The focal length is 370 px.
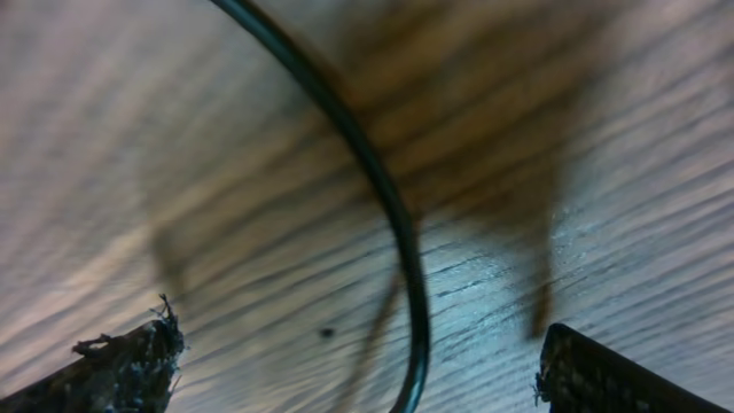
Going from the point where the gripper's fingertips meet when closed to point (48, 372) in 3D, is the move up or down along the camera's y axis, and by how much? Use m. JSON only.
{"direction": "down", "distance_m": 0.023}

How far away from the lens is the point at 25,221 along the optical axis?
0.101 m

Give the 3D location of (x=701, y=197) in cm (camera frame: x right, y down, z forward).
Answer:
(7.5, -0.2, 8.2)

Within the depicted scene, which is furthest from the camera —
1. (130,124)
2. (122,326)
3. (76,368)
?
(122,326)

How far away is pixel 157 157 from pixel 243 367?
0.070m

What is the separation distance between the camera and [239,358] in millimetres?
116

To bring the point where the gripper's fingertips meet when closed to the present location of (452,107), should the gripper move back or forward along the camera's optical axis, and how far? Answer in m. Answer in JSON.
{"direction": "back", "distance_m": 0.017}

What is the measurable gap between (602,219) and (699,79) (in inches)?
1.29

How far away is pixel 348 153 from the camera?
8.4 centimetres

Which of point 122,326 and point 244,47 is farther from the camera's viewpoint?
point 122,326

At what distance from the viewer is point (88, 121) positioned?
0.087 m

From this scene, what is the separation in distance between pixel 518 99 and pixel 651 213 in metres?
0.042

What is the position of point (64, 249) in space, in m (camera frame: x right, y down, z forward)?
(-0.084, 0.013, 0.104)

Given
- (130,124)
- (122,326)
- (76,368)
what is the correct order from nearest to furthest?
1. (76,368)
2. (130,124)
3. (122,326)

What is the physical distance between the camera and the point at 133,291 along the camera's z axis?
0.356ft

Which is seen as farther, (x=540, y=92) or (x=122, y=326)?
(x=122, y=326)

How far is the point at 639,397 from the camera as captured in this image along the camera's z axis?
0.064 metres

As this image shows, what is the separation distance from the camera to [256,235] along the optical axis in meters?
0.096

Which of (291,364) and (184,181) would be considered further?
(291,364)

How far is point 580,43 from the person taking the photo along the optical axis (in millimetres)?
71

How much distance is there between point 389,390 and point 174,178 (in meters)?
0.088

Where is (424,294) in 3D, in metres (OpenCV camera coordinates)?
(0.016, 0.024, 0.099)

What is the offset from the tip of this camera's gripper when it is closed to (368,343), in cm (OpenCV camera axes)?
(0.2, 0.6, 1.4)

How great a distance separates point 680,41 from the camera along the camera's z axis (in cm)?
7.0

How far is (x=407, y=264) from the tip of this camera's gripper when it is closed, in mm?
23

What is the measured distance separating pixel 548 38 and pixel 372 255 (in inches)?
2.41
